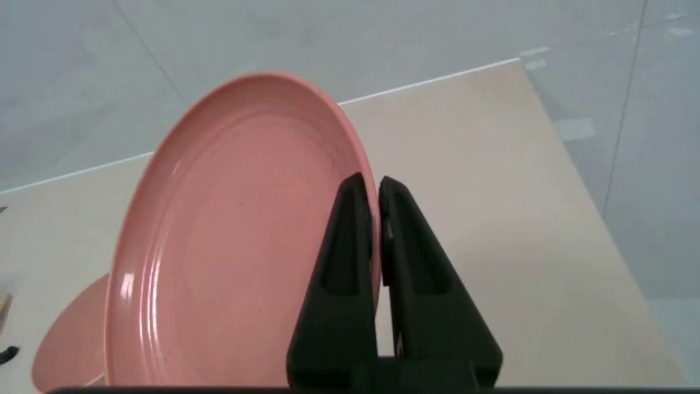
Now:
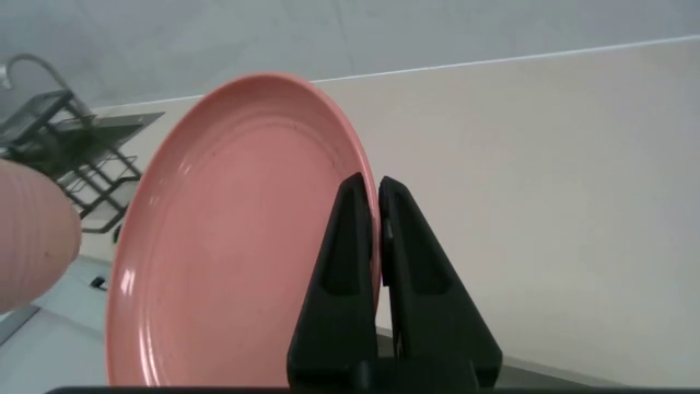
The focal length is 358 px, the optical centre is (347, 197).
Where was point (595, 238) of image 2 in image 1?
hidden
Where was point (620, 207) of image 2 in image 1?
hidden
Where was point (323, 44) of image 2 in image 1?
[162, 113]
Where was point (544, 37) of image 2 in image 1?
[376, 77]
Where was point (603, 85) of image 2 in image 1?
[431, 124]
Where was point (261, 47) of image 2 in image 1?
[98, 125]
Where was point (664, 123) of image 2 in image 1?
[479, 164]
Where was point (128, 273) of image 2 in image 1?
moved
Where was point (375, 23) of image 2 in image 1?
[208, 86]
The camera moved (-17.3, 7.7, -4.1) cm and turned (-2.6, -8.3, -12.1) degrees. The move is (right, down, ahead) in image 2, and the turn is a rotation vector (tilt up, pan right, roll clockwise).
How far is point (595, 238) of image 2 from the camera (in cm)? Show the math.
In image 1: hidden, so can't triangulate
Estimated depth ≈ 34.5 cm
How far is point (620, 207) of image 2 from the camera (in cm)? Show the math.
In image 1: hidden, so can't triangulate
Estimated depth ≈ 36.2 cm
